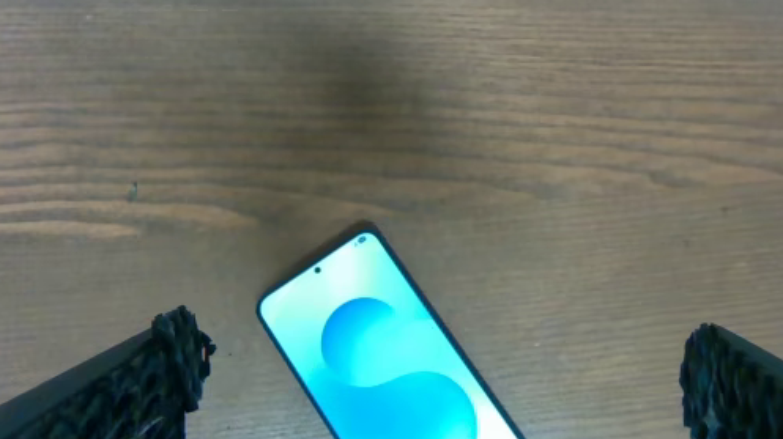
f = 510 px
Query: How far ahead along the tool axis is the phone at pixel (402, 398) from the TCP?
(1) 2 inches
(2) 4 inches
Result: 2
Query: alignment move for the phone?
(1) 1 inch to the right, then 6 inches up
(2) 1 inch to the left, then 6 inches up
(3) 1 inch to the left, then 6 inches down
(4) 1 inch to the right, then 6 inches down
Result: 3
